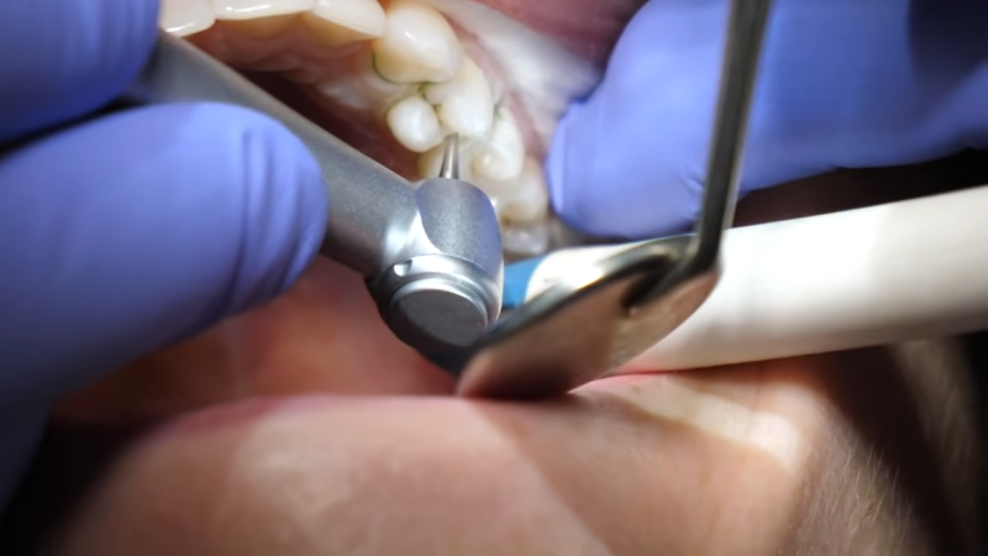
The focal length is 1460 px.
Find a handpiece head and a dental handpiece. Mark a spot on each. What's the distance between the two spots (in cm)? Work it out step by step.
Handpiece head: at (447, 267), depth ≈ 12.5 cm
Dental handpiece: at (371, 211), depth ≈ 12.5 cm
Difference in the image plane ≈ 0.8 cm
Depth difference = 12.5 − 12.5 = 0.0 cm
Distance = √(difference in the image plane² + depth difference²) = √(0.8² + 0.0²) = 0.8 cm
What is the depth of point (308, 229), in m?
0.121
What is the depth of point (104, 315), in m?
0.110
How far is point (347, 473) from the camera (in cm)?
11.4
